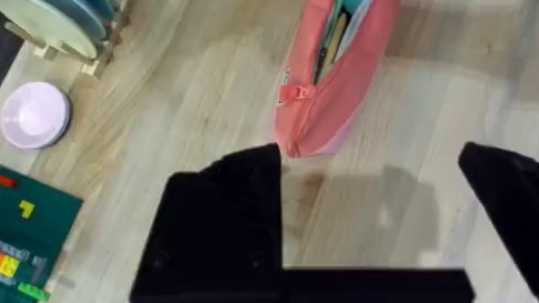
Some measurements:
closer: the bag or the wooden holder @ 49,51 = bag
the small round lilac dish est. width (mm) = 84
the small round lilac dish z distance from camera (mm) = 474
